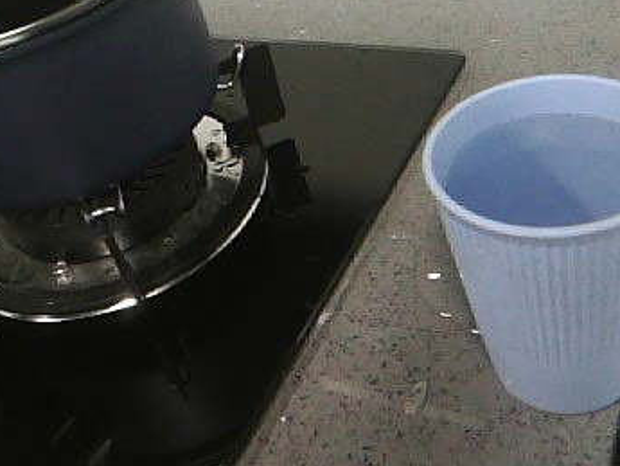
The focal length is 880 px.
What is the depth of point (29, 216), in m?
0.428
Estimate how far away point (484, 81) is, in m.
0.510
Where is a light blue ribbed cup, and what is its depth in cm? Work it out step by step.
Location: (554, 195)
Endpoints: (503, 379), (575, 77)
Size in the image = √((575 - 503)² + (379 - 77)²) = 310 px
Actual size ≈ 11.6 cm
Depth = focal length · actual size / size in the image = 880 · 11.6 / 310 = 32.9 cm
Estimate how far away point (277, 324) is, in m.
0.395
